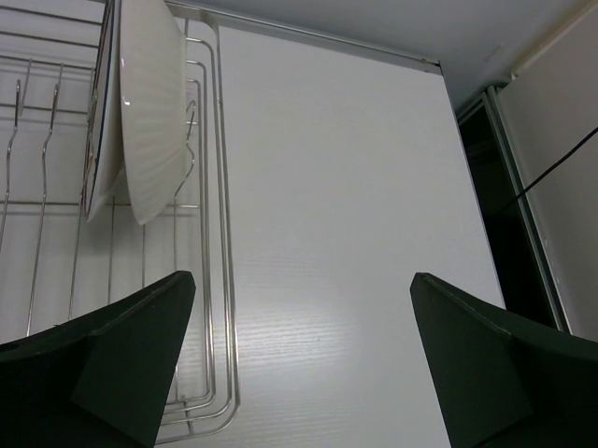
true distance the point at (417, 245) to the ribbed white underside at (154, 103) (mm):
381
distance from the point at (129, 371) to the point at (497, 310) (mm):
101
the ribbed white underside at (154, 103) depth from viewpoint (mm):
249
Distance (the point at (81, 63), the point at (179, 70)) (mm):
250
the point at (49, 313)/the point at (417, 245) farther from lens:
point at (417, 245)
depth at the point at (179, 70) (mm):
271
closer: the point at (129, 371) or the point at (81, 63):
point at (129, 371)
